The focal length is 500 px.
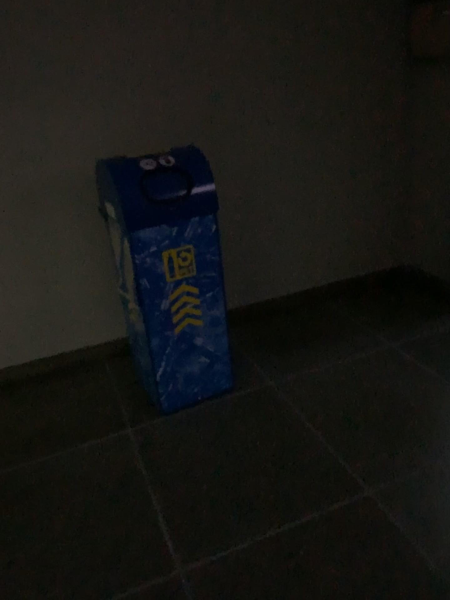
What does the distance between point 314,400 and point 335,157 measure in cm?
141

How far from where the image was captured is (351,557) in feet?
4.90

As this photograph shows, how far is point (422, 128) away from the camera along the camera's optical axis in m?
2.89

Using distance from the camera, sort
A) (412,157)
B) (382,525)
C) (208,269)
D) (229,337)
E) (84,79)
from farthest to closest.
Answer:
(412,157) → (229,337) → (84,79) → (208,269) → (382,525)

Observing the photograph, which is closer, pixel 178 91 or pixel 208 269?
pixel 208 269

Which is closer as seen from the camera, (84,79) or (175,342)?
(175,342)

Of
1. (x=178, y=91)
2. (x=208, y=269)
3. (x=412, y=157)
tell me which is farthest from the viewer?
(x=412, y=157)

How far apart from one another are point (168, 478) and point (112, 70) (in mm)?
1750

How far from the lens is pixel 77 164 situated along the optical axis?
2.34m

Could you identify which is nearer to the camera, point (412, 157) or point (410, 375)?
point (410, 375)

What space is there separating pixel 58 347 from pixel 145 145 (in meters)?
1.12

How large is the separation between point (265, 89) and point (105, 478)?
6.44ft

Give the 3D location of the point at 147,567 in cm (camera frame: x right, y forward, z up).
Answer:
(-23, 152, -83)

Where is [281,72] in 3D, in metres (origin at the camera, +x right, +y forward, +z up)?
(0.29, 2.55, 1.12)

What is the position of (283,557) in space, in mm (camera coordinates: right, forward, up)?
(179, 1513, -795)

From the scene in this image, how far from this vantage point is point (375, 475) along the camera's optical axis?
177 cm

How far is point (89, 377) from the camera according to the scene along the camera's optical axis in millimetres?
2529

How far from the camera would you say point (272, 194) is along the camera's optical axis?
2770 millimetres

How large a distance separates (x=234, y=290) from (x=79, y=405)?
1.07 metres

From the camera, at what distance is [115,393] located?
93.9 inches

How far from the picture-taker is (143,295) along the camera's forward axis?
196 cm

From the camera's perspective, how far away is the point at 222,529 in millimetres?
1625

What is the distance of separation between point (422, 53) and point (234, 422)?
216cm
